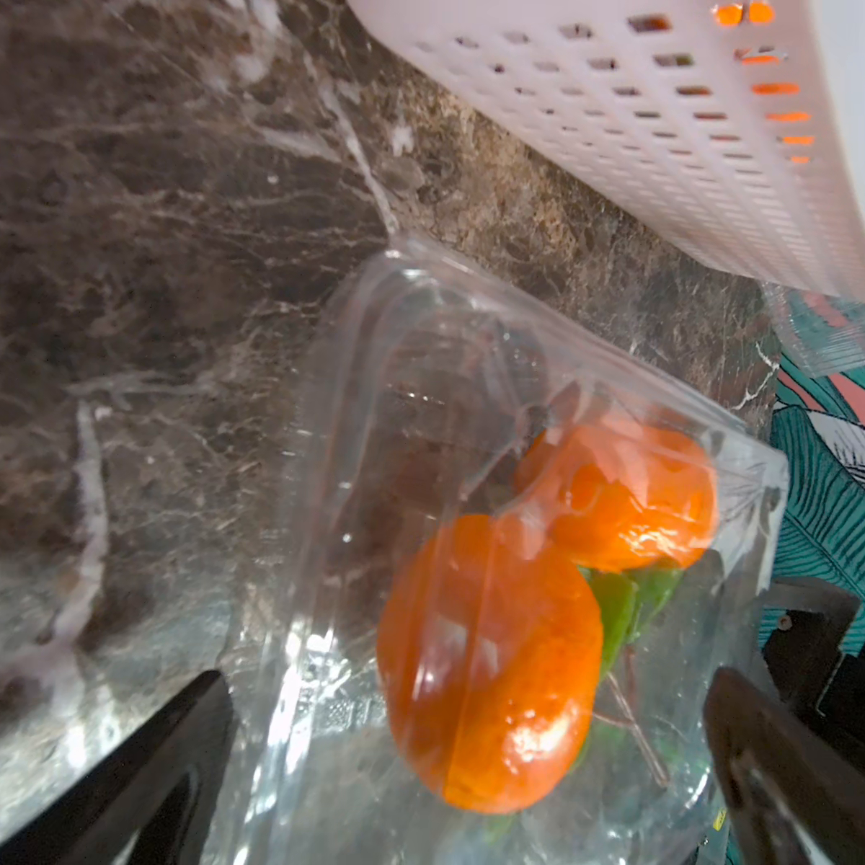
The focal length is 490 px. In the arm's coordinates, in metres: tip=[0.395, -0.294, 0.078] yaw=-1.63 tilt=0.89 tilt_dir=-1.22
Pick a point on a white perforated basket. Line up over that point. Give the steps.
White perforated basket: pixel (757, 133)
Where the gripper would land: (308, 594)
Error right in the image ≈ 0.063 m
Error up in the image ≈ 0.105 m
Image right, in the arm's axes = (cos(yaw), sin(yaw)) = (cos(-1.63), sin(-1.63)) = (-0.059, -0.998)
Image up, in the arm's axes = (-sin(yaw), cos(yaw)) = (0.998, -0.059)
Move = error right · image right + error up · image up = 0.063 · (-0.059, -0.998) + 0.105 · (0.998, -0.059) = (0.101, -0.069) m
Goal = tip + move = (0.395, -0.294) + (0.101, -0.069) = (0.496, -0.363) m
Distance to move = √(0.101² + (-0.069)²) = 0.122 m
Already lined up (within 0.02 m)? 0.122 ≥ 0.02, so no
